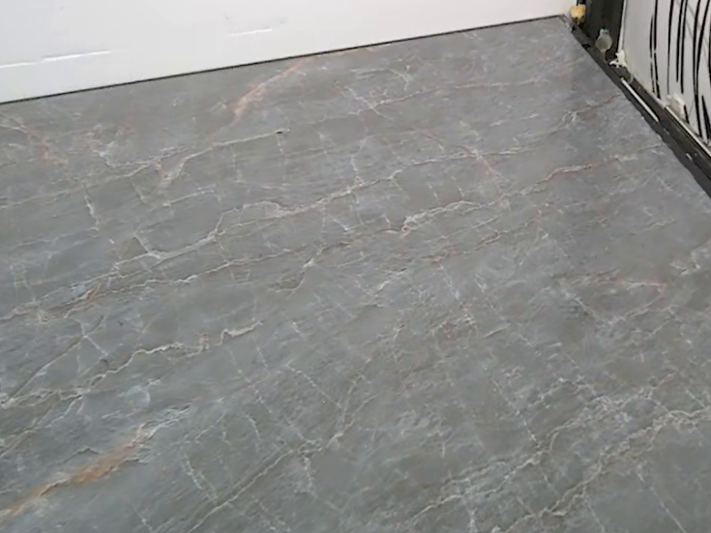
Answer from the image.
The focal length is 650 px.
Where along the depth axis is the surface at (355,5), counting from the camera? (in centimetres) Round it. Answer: 48
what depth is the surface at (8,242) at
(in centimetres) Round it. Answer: 36
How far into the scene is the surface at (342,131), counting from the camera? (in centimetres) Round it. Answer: 39
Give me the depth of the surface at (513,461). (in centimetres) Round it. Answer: 23
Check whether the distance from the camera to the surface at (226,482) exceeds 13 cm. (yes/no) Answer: Yes.
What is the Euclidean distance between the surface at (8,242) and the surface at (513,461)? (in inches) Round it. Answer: 11
